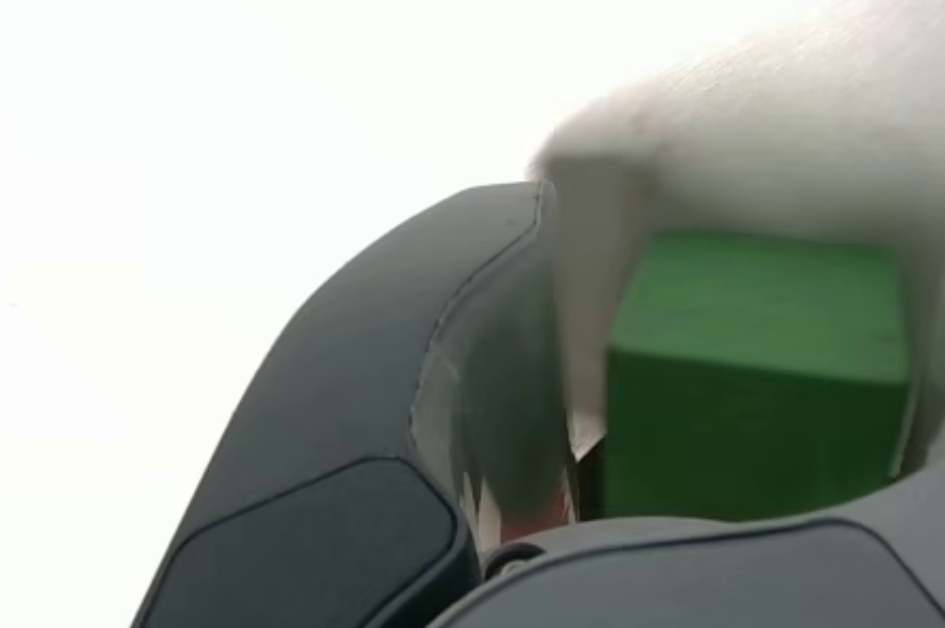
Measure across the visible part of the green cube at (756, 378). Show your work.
True size ~ 4.0 cm
Opposite edges: (607, 373), (908, 384)
Size in pixels = sqrt((908 - 607)**2 + (384 - 373)**2) = 301 px
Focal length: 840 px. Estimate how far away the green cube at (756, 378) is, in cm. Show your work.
Distance = focal length * true size / size in pixels = 840 * 4.0 / 301 = 11.2 cm
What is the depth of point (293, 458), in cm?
7.6
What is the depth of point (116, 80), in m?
0.17
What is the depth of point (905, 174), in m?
0.13
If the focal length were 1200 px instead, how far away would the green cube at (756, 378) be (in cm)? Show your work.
Distance = focal length * true size / size in pixels = 1200 * 4.0 / 301 = 15.9 cm
